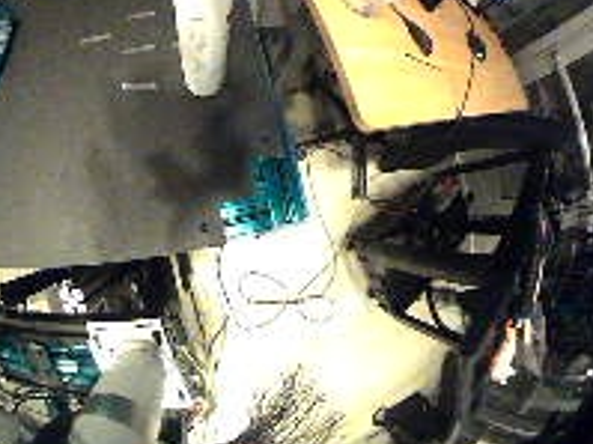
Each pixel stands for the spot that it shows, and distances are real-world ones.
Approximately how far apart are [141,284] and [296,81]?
4.131 feet

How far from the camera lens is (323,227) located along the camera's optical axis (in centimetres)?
127.5

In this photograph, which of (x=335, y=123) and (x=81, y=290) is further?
(x=335, y=123)

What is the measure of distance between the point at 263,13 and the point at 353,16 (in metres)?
0.829

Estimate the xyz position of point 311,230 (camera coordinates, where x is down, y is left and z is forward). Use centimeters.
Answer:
(5.0, -8.2, 124.7)

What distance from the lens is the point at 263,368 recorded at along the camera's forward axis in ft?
4.135

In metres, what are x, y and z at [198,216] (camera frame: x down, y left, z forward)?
(-0.004, 0.114, 0.247)

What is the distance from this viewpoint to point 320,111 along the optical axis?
119.9 cm

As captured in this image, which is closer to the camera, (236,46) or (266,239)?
(236,46)

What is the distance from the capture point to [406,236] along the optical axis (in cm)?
126.4

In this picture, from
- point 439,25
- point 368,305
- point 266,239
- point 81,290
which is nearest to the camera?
point 81,290

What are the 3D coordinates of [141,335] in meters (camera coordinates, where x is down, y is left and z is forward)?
(0.199, 0.234, 0.299)

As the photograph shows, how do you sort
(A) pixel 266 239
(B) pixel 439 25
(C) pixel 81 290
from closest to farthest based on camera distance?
(C) pixel 81 290
(B) pixel 439 25
(A) pixel 266 239

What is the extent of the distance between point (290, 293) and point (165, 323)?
3.139 feet

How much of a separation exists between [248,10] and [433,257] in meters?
0.885

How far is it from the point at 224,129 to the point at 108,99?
0.165 m

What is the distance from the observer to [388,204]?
52.06 inches

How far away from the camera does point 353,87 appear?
0.326 m

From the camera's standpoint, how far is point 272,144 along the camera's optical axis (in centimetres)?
27.2

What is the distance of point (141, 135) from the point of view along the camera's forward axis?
0.703 ft

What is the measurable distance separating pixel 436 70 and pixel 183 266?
1228 mm

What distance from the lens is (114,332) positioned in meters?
0.283
